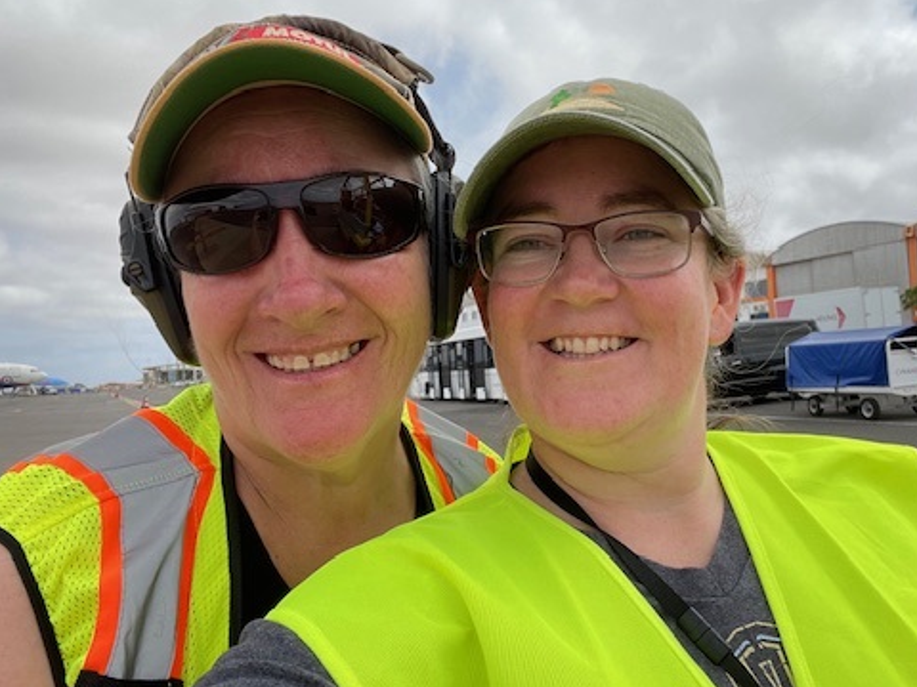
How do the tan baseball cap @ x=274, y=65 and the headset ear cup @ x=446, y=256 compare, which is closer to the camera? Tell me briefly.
Going with the tan baseball cap.

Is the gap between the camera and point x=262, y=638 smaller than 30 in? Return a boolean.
True

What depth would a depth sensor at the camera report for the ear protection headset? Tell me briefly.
Estimated at 22.3 in.

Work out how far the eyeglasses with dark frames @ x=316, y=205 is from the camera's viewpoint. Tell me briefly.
Depth: 19.1 in.

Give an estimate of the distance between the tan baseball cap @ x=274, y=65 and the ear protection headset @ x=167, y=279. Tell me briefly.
Just about 6.7 in.

